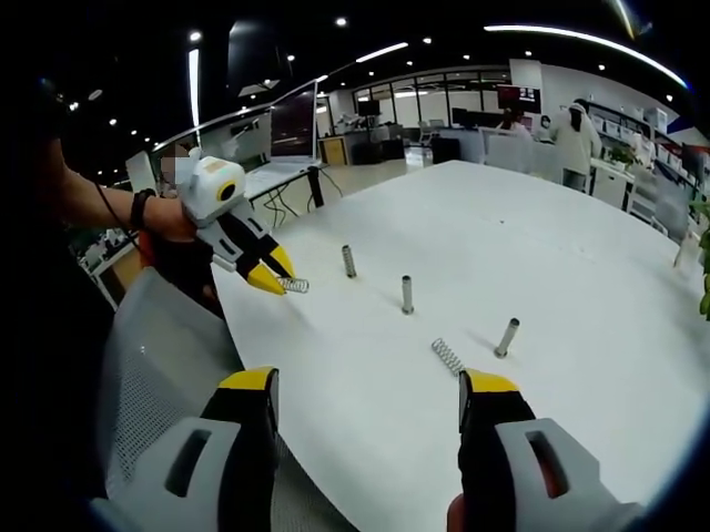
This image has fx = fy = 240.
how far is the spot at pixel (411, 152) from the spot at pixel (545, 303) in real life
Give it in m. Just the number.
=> 5.78
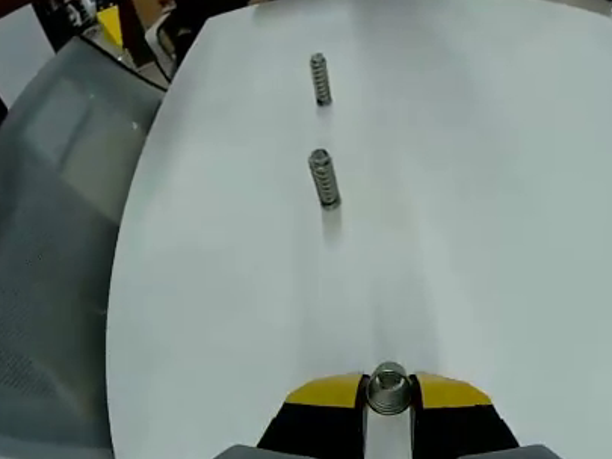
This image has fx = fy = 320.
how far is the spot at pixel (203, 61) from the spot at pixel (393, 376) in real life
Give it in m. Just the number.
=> 0.48
